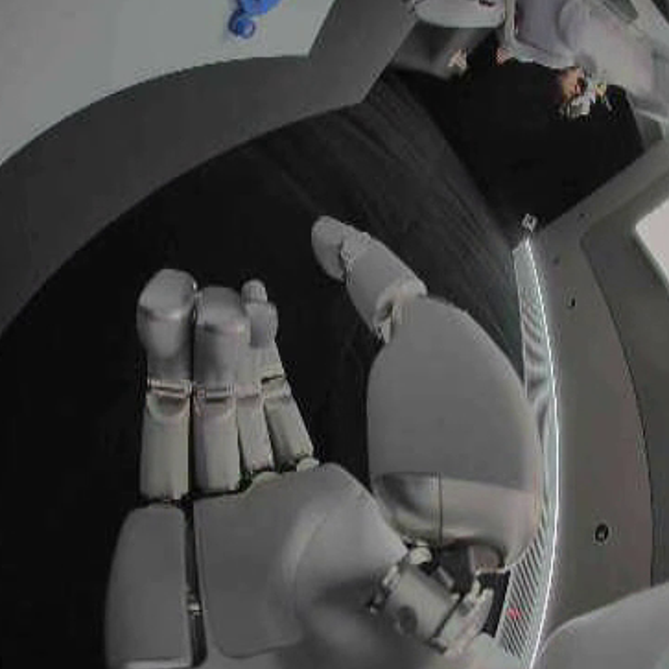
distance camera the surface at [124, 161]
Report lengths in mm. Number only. 166
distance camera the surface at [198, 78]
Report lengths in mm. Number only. 174
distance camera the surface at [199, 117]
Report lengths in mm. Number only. 221
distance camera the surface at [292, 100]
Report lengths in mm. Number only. 366
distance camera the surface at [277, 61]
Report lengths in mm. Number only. 251
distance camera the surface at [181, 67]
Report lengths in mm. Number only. 145
